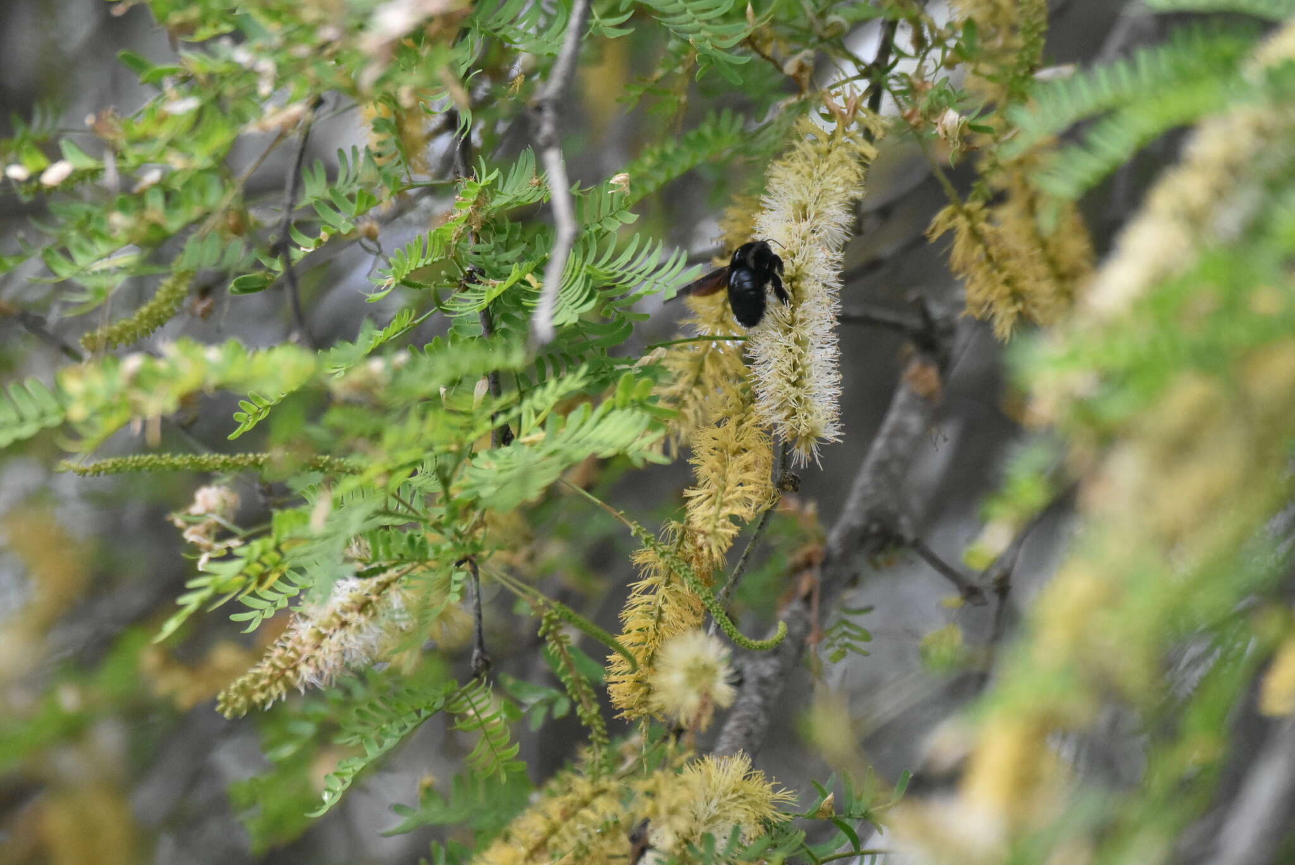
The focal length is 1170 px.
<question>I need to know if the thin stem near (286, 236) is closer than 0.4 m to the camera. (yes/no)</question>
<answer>yes</answer>
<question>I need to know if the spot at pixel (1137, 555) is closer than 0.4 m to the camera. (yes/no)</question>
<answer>yes</answer>
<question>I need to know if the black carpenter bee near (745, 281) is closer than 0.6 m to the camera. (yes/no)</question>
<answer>yes</answer>
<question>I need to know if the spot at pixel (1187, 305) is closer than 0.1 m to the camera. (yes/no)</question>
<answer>no</answer>
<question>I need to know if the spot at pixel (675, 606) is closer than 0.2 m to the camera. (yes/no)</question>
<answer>no</answer>
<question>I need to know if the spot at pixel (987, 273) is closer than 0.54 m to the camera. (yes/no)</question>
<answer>yes</answer>
